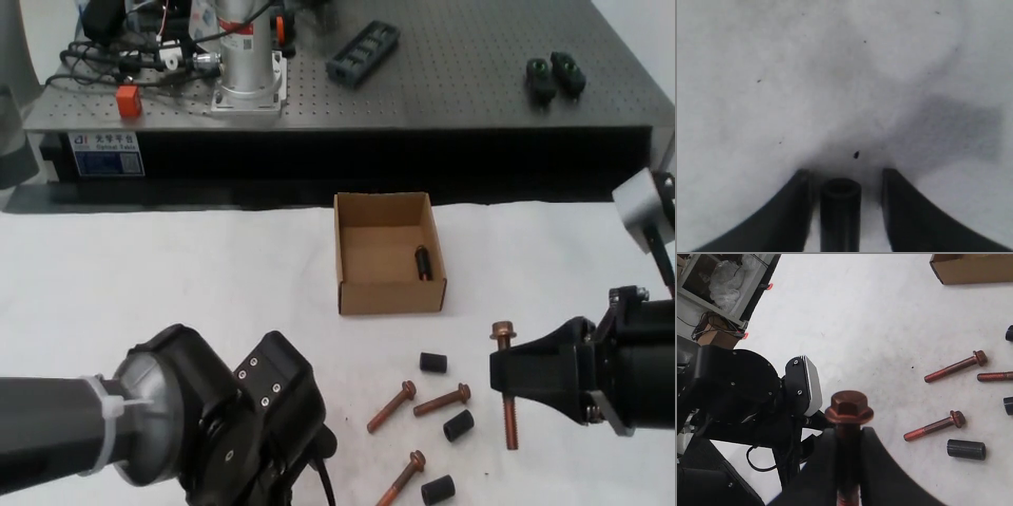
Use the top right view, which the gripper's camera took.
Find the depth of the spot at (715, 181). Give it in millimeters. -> Approximately 118 millimeters
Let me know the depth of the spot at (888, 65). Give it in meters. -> Approximately 0.111 meters
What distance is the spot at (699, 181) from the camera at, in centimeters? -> Approximately 11.8 centimeters
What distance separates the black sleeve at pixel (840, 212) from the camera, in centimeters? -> Approximately 10.5 centimeters
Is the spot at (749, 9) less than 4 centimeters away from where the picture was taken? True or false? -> False
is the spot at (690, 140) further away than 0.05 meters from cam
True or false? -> True
